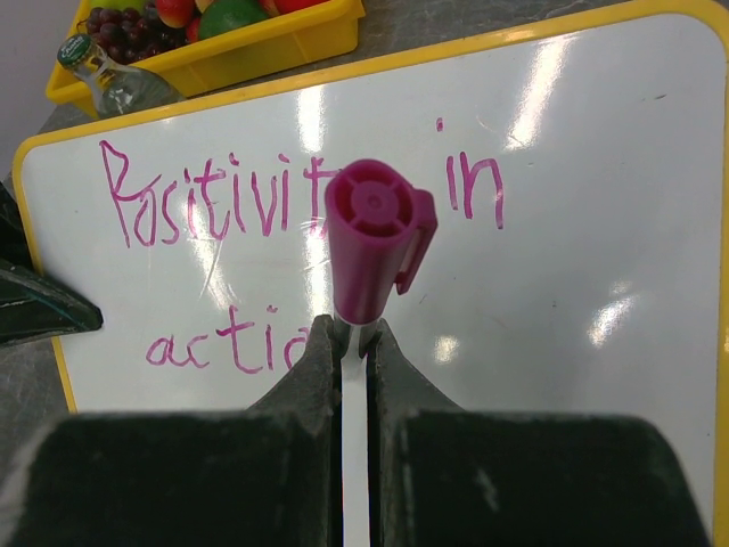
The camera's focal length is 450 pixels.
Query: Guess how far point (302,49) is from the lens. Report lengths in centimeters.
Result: 43.8 cm
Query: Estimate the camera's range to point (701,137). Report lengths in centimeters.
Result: 14.8 cm
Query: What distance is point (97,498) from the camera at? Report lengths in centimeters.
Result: 3.3 cm
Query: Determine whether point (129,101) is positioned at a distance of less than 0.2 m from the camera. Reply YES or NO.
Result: NO
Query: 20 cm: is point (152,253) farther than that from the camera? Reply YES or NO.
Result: YES
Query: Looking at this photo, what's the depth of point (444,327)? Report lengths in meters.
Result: 0.191 m
